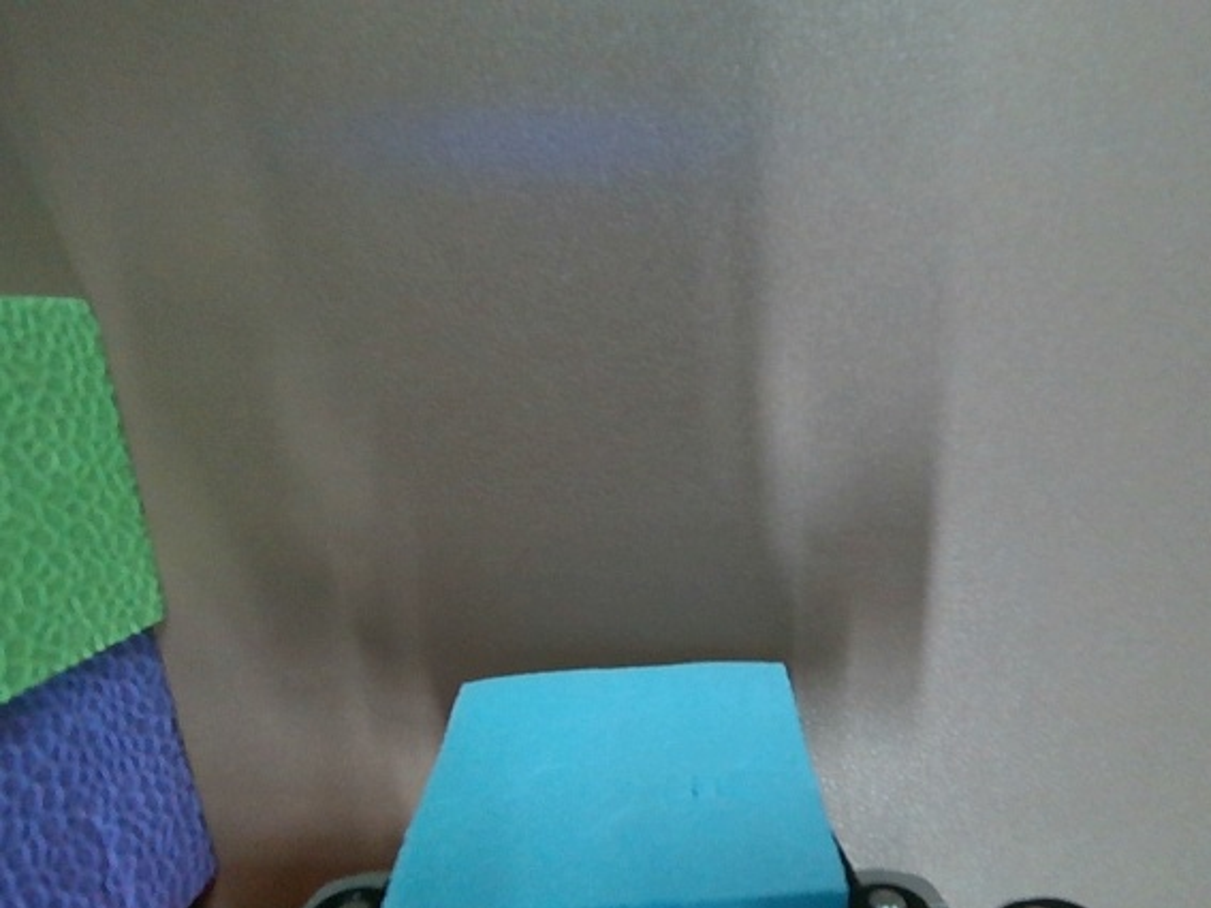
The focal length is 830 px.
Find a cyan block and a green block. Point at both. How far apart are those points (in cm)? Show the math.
Cyan block: pixel (611, 823), depth ≈ 11.6 cm
Green block: pixel (65, 492), depth ≈ 14.1 cm
Difference across the image ≈ 10.7 cm
Depth difference = 14.1 − 11.6 = 2.5 cm
Straight-line distance = √(difference across the image² + depth difference²) = √(10.7² + 2.5²) = 11.0 cm
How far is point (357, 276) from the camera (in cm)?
14.8
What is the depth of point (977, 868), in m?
0.172
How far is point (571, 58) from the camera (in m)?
0.139
